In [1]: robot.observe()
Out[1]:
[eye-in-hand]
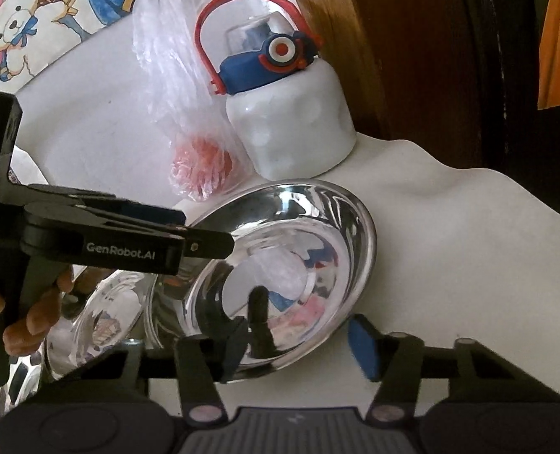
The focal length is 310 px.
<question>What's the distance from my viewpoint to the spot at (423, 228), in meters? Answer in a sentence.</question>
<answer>The spot at (423, 228) appears at a camera distance of 0.198 meters.</answer>
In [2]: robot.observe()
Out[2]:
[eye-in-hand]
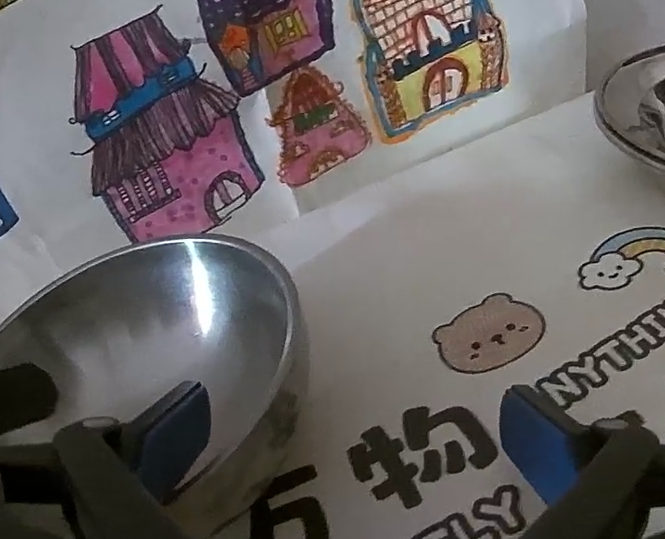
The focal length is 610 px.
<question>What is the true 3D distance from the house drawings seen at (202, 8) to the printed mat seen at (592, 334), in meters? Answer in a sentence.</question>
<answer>From the house drawings seen at (202, 8) to the printed mat seen at (592, 334) it is 0.206 meters.</answer>
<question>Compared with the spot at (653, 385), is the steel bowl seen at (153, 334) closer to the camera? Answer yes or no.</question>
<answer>no</answer>
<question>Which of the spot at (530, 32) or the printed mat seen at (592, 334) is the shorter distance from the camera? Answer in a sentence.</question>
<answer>Of the spot at (530, 32) and the printed mat seen at (592, 334), the one in front from the camera's view is the printed mat seen at (592, 334).</answer>
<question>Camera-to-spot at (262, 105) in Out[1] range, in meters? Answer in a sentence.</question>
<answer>The distance between the lens and the spot at (262, 105) in Out[1] is 0.254 meters.</answer>
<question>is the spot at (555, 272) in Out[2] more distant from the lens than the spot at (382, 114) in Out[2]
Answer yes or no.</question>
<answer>no</answer>
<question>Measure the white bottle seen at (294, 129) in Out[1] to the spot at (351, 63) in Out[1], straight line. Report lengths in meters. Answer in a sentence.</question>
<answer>A string stretched from the white bottle seen at (294, 129) in Out[1] to the spot at (351, 63) in Out[1] would measure 0.112 meters.</answer>
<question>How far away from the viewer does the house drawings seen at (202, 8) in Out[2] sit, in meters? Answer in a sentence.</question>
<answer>Looking through the camera, the house drawings seen at (202, 8) in Out[2] is about 0.243 meters away.</answer>
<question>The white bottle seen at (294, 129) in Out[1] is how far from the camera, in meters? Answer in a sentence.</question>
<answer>The white bottle seen at (294, 129) in Out[1] is at a depth of 0.268 meters.</answer>
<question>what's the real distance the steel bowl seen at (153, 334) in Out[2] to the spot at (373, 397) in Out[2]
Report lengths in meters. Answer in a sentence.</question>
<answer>Measured in 3D, the distance from the steel bowl seen at (153, 334) in Out[2] to the spot at (373, 397) in Out[2] is 0.077 meters.</answer>
